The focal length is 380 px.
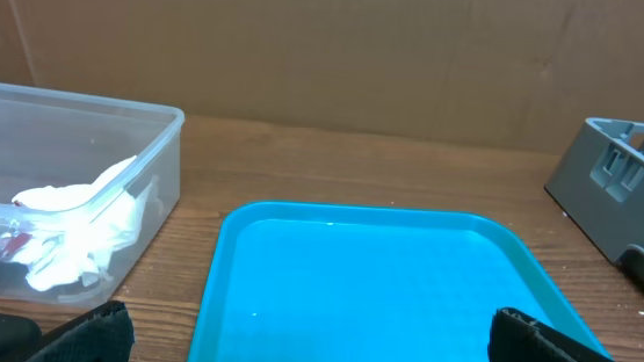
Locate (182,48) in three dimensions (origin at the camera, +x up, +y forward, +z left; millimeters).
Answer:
(198, 559, 208)

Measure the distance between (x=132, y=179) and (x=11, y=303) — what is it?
0.132 meters

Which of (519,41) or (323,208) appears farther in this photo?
(519,41)

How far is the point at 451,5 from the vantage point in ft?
1.742

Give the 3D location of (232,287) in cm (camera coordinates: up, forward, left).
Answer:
(-8.9, 31.0, 7.5)

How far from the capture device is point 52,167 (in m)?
0.413

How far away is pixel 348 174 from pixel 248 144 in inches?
6.03

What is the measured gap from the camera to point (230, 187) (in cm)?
44.2

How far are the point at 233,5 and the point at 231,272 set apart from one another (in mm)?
388

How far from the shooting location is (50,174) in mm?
414

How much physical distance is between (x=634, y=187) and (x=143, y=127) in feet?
1.681

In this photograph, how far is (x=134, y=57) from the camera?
1.855ft

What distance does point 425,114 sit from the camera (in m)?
0.613

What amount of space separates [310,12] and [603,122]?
0.411 metres

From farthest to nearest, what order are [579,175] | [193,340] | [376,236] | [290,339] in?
[579,175]
[376,236]
[290,339]
[193,340]

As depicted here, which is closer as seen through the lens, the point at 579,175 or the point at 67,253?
the point at 67,253

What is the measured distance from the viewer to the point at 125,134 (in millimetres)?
384

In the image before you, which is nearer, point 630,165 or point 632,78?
point 630,165

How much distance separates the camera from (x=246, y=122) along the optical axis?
23.83 inches

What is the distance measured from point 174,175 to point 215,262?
0.116 meters

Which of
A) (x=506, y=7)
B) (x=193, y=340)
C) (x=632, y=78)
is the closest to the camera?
(x=193, y=340)

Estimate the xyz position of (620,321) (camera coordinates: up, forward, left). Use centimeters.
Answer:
(-12.5, 33.4, -26.4)

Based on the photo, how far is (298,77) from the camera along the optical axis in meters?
0.581
